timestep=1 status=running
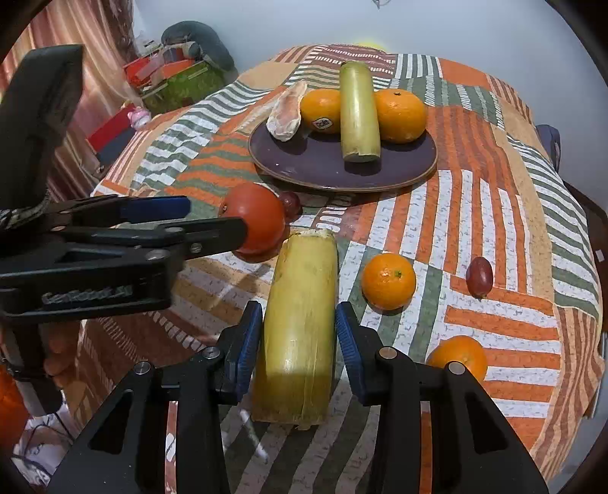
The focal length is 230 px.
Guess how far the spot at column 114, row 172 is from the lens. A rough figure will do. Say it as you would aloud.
thirty centimetres
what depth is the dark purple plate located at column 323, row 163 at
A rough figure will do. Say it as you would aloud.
twenty-one centimetres
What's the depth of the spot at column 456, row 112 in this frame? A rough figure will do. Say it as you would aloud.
twenty-four centimetres
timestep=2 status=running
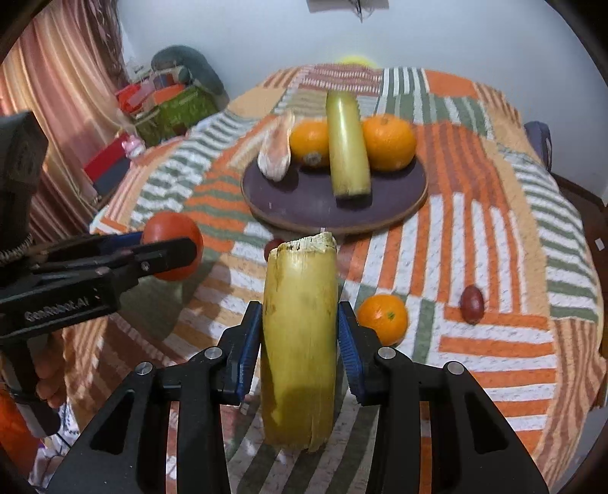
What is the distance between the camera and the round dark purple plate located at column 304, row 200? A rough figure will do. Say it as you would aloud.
twenty-two centimetres
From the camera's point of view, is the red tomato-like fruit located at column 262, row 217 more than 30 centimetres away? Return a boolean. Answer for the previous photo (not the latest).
false
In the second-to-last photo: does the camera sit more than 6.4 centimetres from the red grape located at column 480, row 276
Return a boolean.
true
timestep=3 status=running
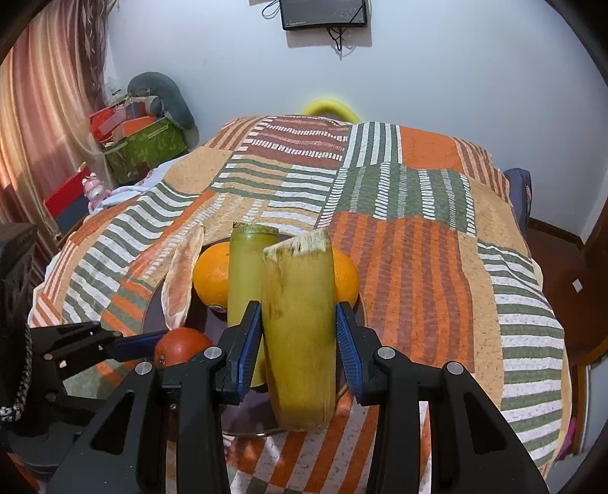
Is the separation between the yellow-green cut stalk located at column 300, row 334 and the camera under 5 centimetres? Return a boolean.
false
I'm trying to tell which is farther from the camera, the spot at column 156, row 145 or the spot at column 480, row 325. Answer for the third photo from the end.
the spot at column 156, row 145
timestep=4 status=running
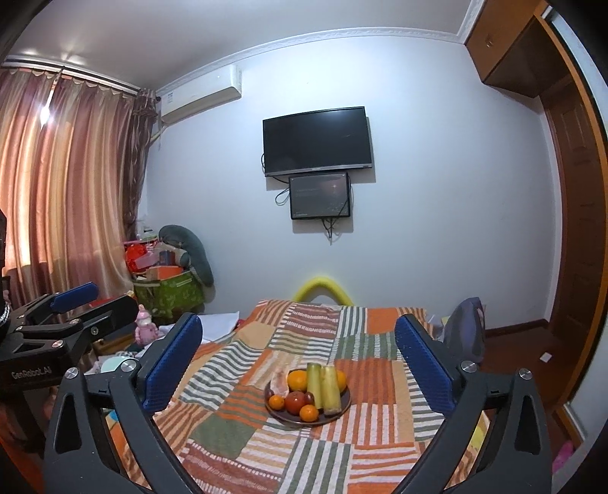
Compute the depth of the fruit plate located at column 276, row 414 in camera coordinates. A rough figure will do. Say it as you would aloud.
thirty-nine centimetres
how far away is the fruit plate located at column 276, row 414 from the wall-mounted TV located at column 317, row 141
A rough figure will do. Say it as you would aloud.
one hundred forty-eight centimetres
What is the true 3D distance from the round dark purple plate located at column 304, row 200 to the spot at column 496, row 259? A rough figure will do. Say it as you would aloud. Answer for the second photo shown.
nineteen centimetres
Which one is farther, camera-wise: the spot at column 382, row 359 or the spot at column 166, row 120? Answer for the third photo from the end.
the spot at column 166, row 120
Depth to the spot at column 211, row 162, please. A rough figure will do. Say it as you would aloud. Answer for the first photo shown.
twenty-four centimetres
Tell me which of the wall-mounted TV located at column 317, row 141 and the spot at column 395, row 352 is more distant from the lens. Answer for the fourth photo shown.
the wall-mounted TV located at column 317, row 141
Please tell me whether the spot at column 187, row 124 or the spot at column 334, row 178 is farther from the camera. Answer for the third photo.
the spot at column 187, row 124
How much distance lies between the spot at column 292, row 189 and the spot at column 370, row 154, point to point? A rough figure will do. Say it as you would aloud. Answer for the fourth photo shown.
fifty-six centimetres
